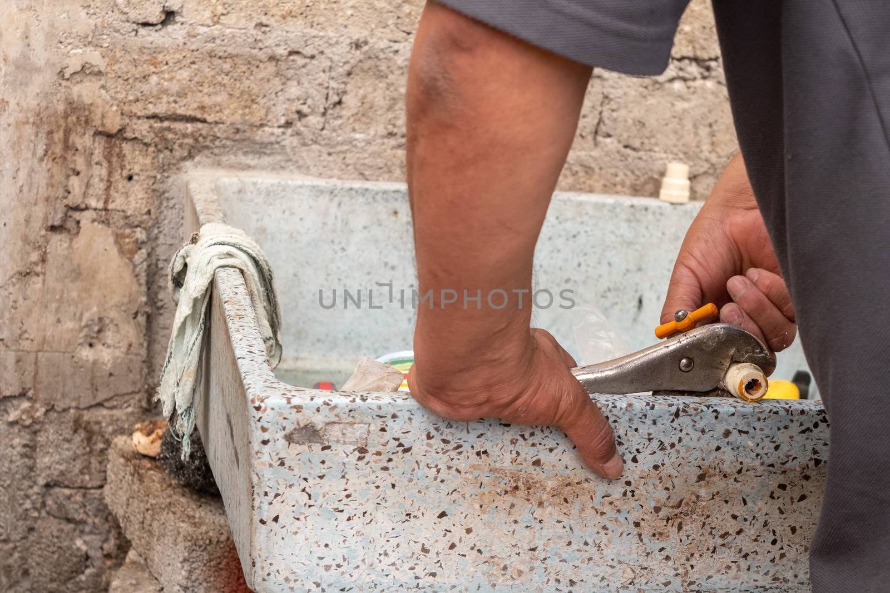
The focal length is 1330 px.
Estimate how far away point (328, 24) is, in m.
1.278
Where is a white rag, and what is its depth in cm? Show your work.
Position in the image: (194, 314)
Opposite edges: (183, 458), (238, 230)
Size in the image = √((238 - 183)² + (458 - 230)²) = 235 px
True size ≈ 17.0 cm
Depth = focal length × true size / size in the image = 1330 × 17.0 / 235 = 96.2 cm
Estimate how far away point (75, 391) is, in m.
1.292
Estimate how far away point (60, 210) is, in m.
1.241
